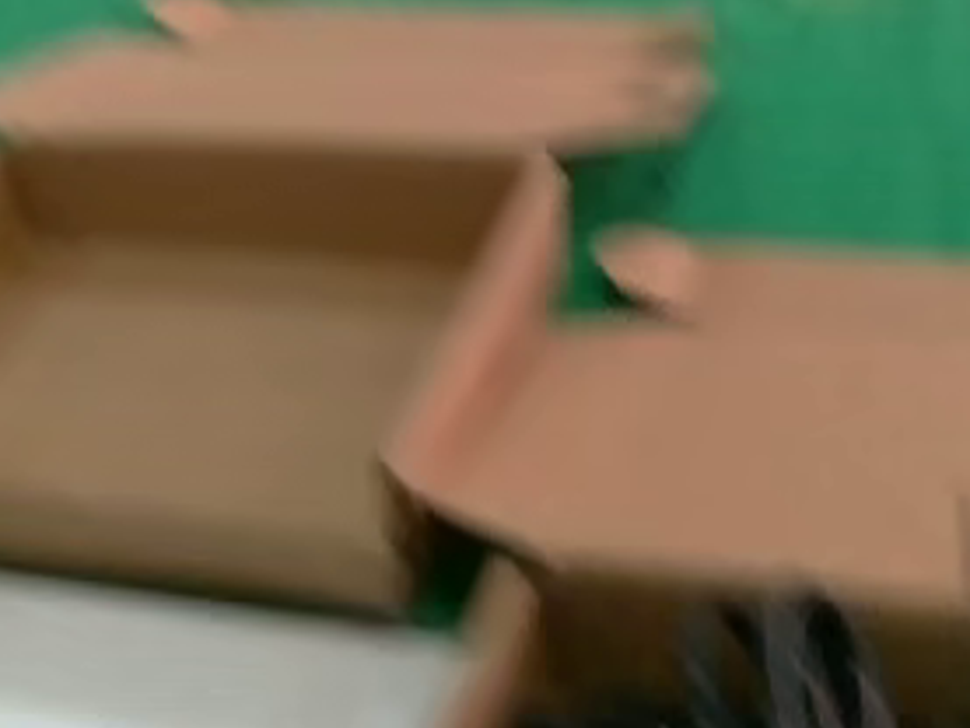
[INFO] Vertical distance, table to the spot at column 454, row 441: 0.04 m
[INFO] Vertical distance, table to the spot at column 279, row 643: 0.00 m
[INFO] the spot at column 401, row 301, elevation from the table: 0.00 m
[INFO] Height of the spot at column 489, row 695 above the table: 0.04 m
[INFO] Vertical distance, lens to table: 0.31 m
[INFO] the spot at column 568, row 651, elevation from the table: 0.02 m
